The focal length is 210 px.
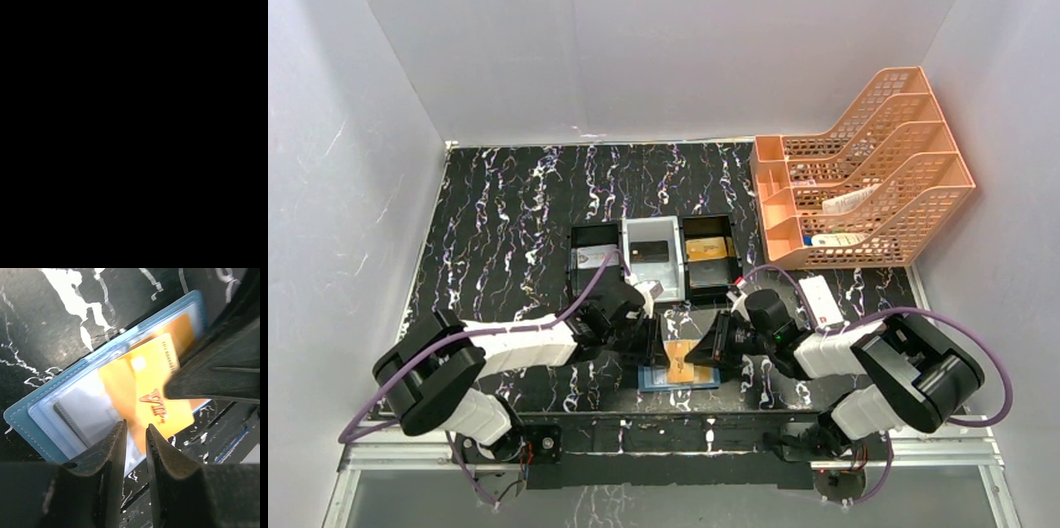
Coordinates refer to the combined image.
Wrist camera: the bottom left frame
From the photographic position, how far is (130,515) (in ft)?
0.718

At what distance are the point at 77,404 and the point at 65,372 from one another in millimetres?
21

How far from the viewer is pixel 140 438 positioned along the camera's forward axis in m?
0.168

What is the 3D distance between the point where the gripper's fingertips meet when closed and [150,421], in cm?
2.1

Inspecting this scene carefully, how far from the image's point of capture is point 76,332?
0.425 ft

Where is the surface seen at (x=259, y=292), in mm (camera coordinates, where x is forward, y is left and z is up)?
(129, -81, 66)

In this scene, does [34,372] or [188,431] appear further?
[188,431]

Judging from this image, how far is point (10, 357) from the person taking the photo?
0.115m

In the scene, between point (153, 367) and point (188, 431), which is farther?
point (188, 431)

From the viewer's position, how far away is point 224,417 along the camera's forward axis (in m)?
0.263

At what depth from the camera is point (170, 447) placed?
9.6 cm

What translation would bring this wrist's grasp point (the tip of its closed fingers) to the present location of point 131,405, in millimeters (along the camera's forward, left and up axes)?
(4, 3, 14)

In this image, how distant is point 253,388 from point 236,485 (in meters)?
0.137

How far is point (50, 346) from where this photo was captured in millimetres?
124

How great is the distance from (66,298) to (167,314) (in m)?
0.071

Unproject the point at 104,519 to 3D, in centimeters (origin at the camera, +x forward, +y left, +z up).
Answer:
(6.6, 0.8, -3.8)

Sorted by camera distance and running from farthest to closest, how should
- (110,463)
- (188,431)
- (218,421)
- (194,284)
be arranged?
(218,421), (188,431), (194,284), (110,463)

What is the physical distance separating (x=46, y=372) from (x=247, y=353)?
12.6 cm

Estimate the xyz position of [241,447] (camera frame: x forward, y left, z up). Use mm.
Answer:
(314, -170, -75)

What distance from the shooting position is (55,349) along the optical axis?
12.6 centimetres

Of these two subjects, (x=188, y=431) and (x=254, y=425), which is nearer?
(x=188, y=431)

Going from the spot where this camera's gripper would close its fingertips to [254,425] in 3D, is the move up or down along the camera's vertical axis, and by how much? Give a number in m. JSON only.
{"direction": "down", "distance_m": 0.023}

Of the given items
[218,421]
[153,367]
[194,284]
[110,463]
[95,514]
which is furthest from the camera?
[218,421]

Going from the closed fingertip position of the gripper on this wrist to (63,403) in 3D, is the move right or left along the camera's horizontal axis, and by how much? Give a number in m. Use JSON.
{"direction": "left", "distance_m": 0.044}

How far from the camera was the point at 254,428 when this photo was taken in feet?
1.040

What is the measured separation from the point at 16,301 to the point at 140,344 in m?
0.074

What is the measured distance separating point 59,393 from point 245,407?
0.254 m
